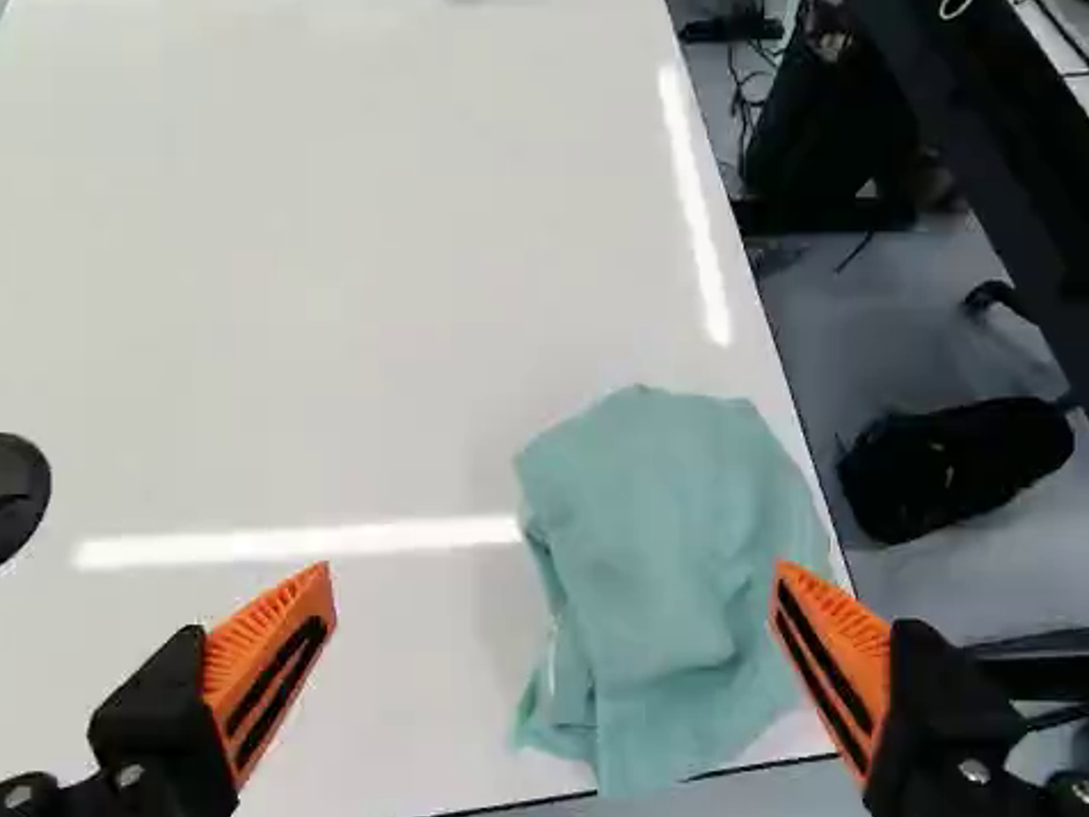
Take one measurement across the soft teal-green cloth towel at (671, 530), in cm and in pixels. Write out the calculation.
Actual size ≈ 18.6 cm
Edges: (671, 394), (671, 781)
Size in the image = 781 - 394 = 387 px
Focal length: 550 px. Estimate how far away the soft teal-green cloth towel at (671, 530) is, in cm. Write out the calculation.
Distance = focal length · actual size / size in the image = 550 · 18.6 / 387 = 26.4 cm
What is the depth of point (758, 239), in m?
1.413
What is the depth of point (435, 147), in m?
0.428
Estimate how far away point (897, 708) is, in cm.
11.2
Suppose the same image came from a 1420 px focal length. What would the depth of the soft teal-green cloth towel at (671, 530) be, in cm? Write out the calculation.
Distance = focal length · actual size / size in the image = 1420 · 18.6 / 387 = 68.2 cm
